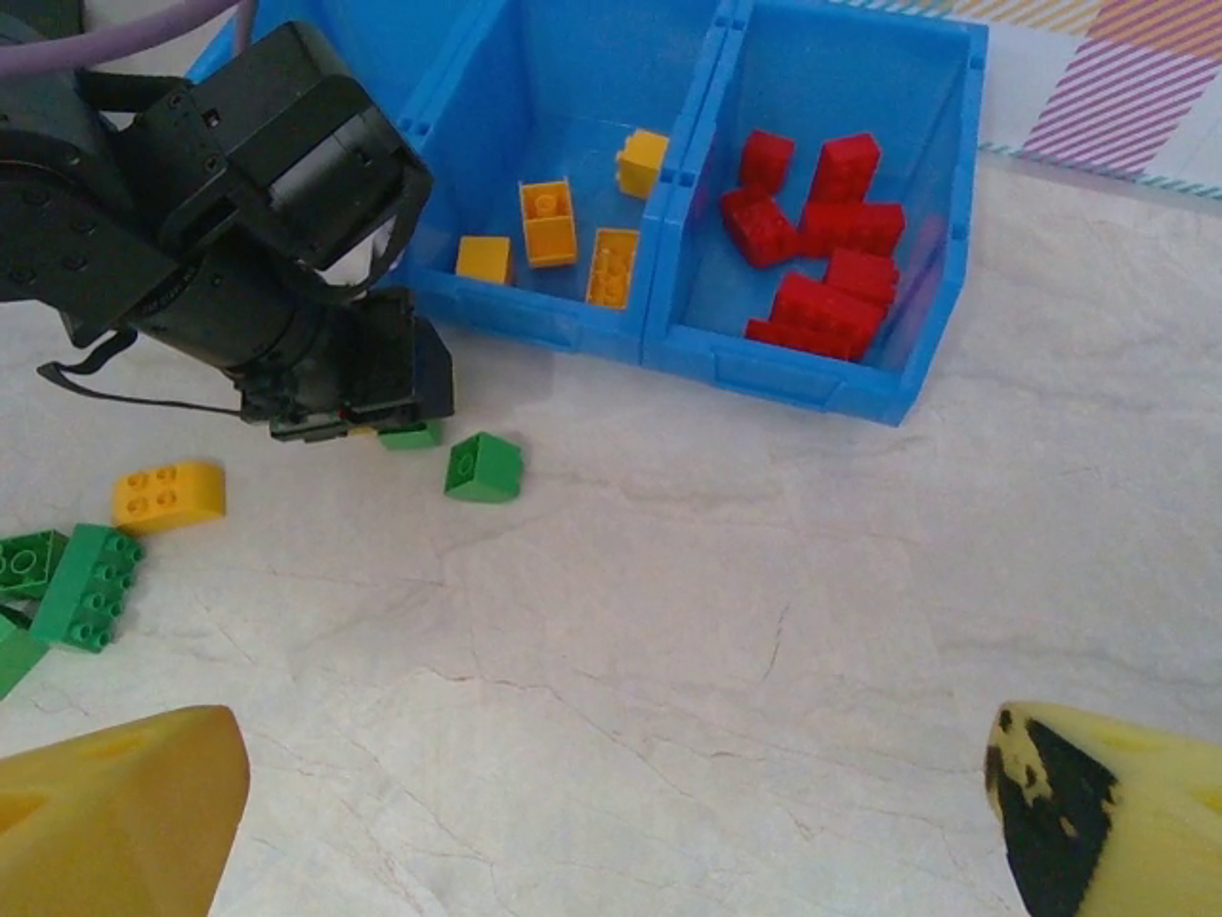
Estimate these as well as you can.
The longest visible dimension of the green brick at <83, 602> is 6.1 cm.
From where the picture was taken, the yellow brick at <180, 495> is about 42.4 cm away.
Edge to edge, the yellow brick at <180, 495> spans 3.7 cm.
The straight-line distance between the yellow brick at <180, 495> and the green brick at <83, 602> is 7.2 cm.
